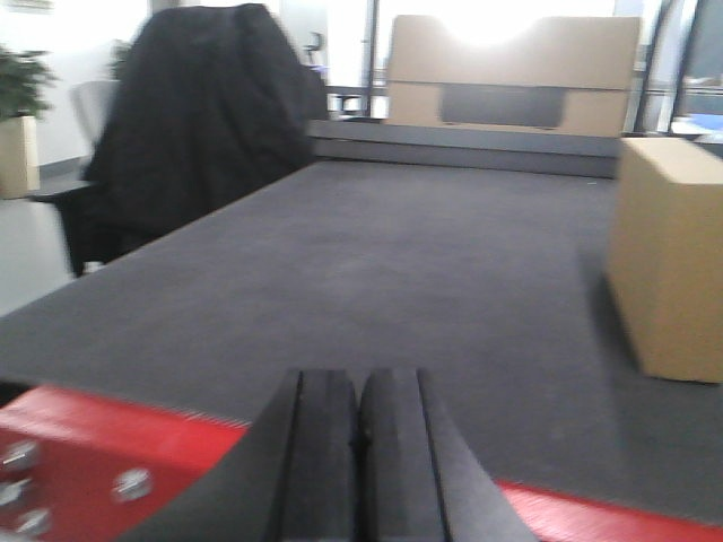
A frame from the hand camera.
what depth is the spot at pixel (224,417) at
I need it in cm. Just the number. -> 36.0
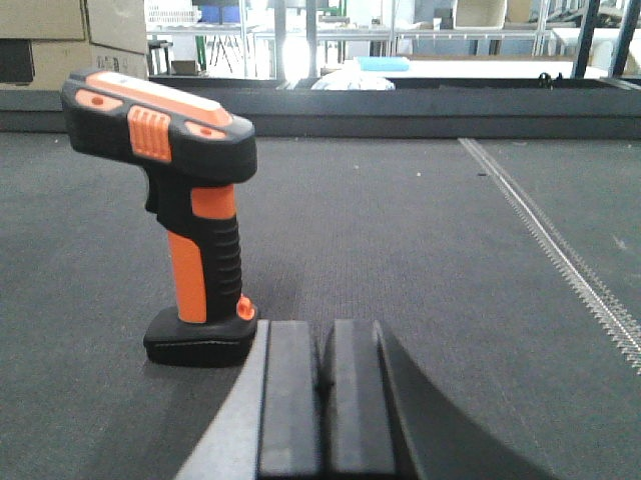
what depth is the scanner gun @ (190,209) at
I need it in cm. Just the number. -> 29.6
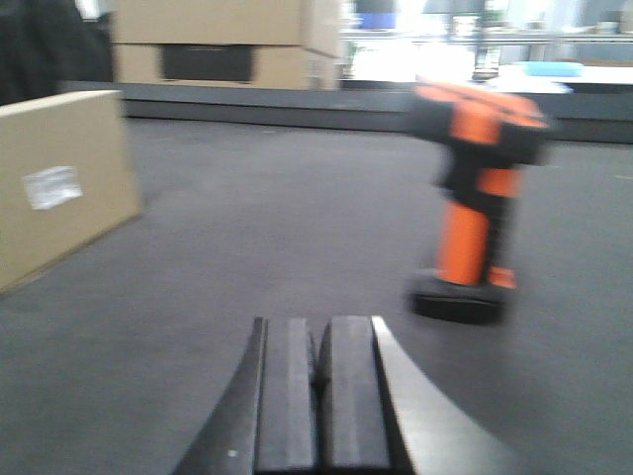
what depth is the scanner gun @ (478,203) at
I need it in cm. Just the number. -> 33.9
